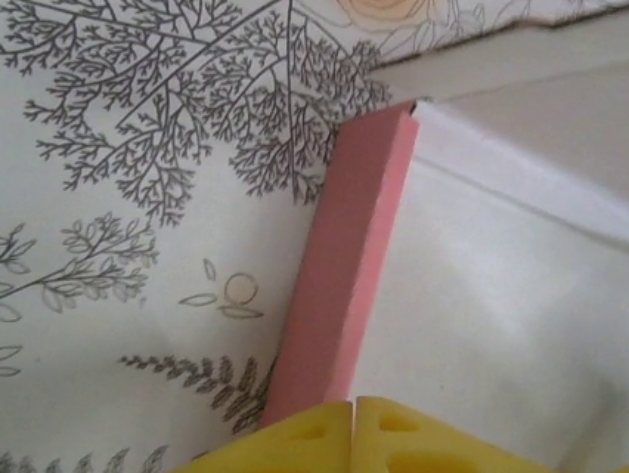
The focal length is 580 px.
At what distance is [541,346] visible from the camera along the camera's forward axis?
179mm

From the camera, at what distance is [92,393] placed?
0.380 ft

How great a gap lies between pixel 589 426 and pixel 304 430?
152mm

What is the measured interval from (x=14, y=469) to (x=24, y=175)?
0.06 meters

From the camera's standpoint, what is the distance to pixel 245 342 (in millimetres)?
131

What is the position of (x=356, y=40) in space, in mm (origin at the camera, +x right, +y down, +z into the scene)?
(10, -48, 139)

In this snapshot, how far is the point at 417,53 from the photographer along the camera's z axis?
148 mm

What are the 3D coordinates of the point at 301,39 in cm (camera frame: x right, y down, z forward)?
(-0.3, -4.6, 13.2)

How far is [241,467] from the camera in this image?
2.87 inches

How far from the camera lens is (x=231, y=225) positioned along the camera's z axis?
12.7cm

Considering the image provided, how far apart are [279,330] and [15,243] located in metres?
0.06

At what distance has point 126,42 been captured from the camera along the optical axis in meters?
0.11

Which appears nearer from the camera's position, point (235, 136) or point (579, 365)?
point (235, 136)

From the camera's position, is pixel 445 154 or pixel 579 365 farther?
pixel 579 365

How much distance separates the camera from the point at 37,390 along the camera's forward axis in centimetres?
11.1

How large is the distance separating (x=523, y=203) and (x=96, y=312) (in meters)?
0.12

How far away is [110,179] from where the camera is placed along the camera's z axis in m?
0.11

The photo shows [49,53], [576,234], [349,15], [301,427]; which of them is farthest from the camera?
[576,234]

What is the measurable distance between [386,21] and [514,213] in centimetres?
6.9

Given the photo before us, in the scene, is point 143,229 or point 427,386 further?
point 427,386

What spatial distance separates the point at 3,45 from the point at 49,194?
0.03m

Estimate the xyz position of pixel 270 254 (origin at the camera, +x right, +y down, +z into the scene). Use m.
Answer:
(-0.010, 0.004, 0.132)

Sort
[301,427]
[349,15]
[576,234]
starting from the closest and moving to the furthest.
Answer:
[301,427], [349,15], [576,234]
